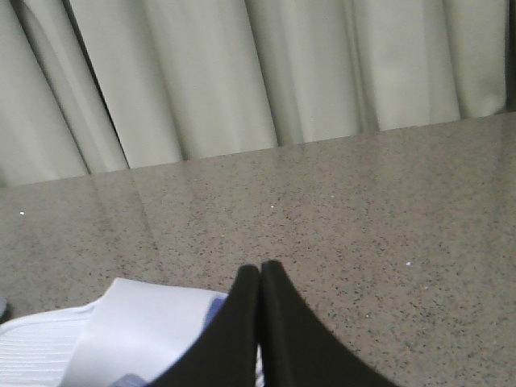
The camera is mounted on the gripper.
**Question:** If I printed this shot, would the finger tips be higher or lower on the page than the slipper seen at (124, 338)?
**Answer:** Higher.

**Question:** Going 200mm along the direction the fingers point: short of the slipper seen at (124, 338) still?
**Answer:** No.

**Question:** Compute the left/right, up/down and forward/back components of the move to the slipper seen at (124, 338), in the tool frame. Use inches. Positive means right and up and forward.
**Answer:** [-3, -4, 4]

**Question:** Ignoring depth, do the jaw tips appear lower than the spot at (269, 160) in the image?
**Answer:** Yes.

